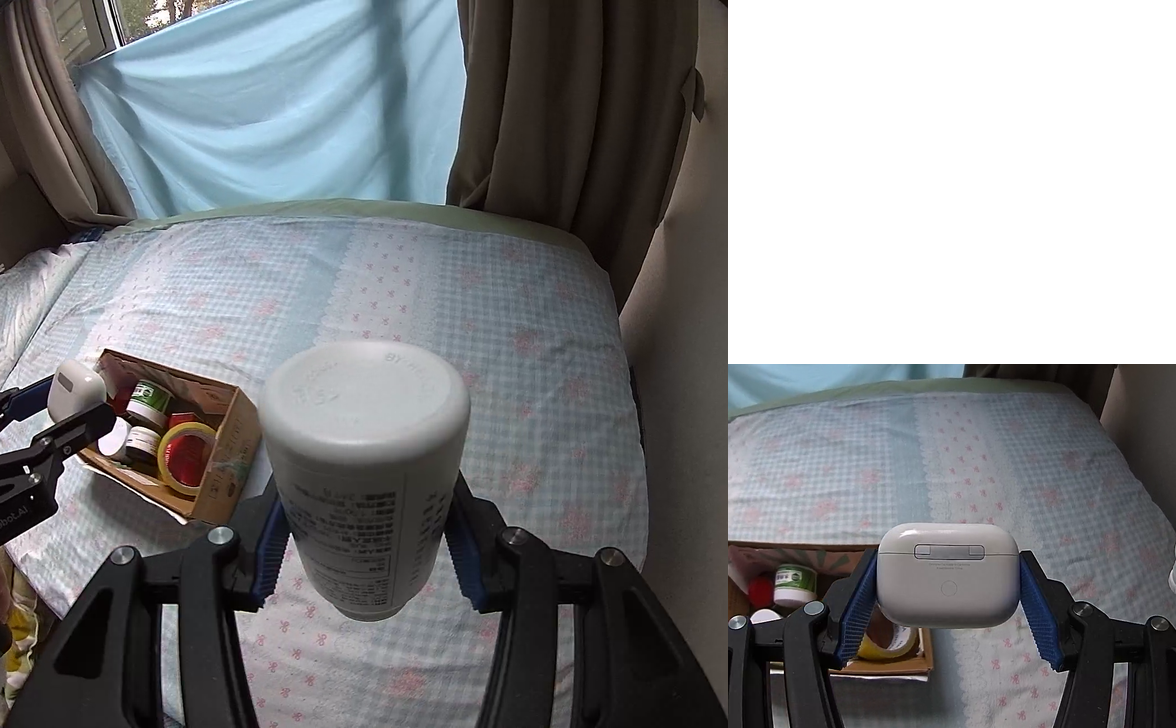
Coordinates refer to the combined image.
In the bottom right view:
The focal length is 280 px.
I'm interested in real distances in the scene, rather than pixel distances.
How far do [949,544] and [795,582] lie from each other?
1.121 ft

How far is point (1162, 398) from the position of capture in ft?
1.751

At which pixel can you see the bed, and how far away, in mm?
(995, 462), 553 mm

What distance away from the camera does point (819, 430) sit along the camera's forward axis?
569 millimetres

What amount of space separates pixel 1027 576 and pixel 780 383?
1.115m

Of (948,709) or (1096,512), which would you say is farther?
(1096,512)

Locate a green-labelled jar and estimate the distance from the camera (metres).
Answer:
(795, 584), 0.354 metres

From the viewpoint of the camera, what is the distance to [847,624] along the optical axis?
77 millimetres

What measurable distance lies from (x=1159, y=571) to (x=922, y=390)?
2.351 ft

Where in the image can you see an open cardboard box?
(882, 665)

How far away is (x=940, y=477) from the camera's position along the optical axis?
1.731 ft

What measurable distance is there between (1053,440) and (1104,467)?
0.467ft

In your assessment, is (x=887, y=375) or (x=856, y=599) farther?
(x=887, y=375)

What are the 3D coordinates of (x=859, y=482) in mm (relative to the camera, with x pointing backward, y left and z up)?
(-514, 182, 121)

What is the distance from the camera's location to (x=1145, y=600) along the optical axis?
1.382ft

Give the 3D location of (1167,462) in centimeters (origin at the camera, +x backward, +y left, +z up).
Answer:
(-59.4, -62.1, 19.8)

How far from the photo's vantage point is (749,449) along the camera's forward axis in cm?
53.6

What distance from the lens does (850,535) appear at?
46.3cm

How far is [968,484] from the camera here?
20.72 inches

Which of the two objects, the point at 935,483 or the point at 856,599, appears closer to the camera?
the point at 856,599
